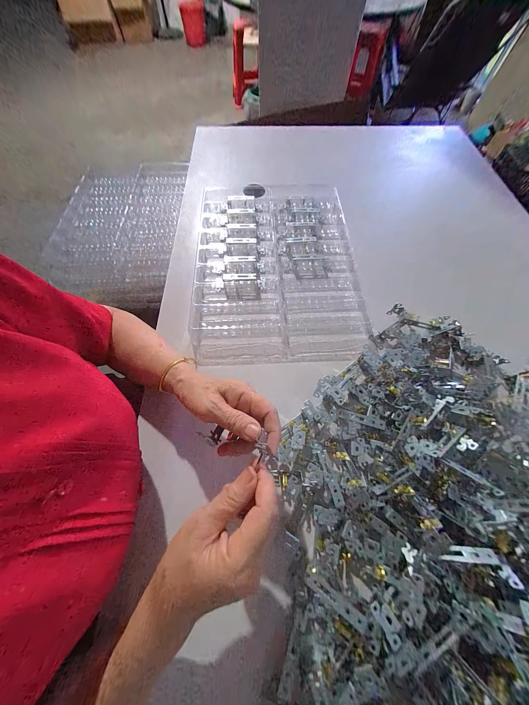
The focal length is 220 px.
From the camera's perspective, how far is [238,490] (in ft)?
0.677

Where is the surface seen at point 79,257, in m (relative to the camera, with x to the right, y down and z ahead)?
(-0.509, -0.260, 0.613)

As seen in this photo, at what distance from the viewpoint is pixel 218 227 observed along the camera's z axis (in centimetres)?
55.2

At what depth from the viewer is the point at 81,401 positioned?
0.229m

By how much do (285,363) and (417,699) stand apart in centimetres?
38.2

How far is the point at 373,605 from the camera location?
233mm

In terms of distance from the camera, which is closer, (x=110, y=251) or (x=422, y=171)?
(x=110, y=251)

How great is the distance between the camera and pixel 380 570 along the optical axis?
26.6cm

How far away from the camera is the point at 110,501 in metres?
0.217

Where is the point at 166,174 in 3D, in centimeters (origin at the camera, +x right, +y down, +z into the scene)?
(-34.0, -61.8, 77.1)

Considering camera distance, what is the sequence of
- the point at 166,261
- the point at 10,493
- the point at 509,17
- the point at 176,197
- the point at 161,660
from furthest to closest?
the point at 509,17 → the point at 176,197 → the point at 166,261 → the point at 161,660 → the point at 10,493

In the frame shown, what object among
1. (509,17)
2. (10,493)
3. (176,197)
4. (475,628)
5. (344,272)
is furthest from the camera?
(509,17)

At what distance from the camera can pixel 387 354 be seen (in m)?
0.388

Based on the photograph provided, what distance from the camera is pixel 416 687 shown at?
0.218 metres

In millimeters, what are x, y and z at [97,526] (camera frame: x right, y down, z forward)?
(-150, 156, 200)

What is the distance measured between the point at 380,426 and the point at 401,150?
971 mm

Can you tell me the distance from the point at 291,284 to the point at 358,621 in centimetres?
49.5

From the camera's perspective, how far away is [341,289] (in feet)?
1.554

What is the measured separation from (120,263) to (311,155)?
0.828 meters

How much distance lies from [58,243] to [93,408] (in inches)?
25.77

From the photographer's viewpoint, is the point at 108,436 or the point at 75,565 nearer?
the point at 75,565

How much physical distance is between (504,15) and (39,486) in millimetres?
2774

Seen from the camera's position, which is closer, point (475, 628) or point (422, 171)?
point (475, 628)
